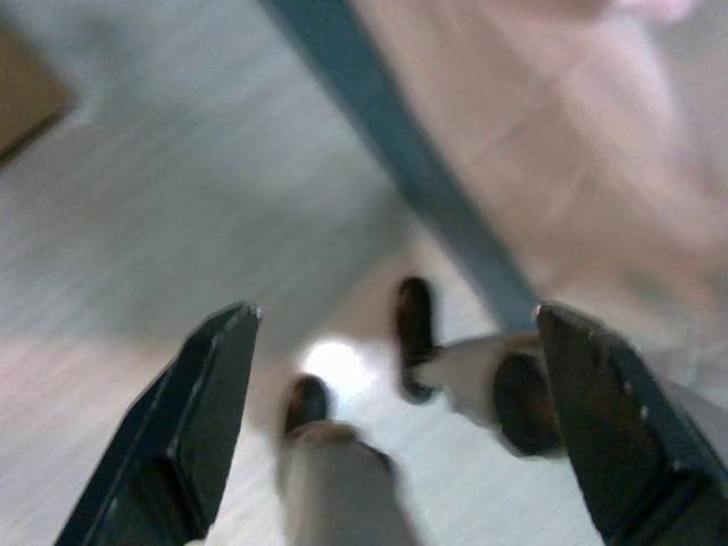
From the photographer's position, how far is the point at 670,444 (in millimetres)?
66

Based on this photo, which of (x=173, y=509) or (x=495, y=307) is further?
(x=495, y=307)

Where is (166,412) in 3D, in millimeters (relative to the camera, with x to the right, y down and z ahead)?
(-31, 22, 70)

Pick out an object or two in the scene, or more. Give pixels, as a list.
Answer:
- floor (172, 193)

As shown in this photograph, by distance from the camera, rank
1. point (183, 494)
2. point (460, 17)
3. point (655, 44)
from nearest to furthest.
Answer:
point (183, 494) < point (655, 44) < point (460, 17)

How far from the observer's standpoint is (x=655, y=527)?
71 millimetres

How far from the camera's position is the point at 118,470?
63mm

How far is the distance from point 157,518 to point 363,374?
636mm

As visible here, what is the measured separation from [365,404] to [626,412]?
0.645 metres

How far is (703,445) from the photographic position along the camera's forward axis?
0.219ft

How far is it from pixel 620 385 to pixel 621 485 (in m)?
0.016

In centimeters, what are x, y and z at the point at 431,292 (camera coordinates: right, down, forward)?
(9.9, 3.6, 71.0)

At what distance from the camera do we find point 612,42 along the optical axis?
0.315m

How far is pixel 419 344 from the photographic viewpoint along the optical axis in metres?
0.669

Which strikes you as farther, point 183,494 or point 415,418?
point 415,418

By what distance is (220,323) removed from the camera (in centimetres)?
9.1

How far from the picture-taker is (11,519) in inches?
23.93
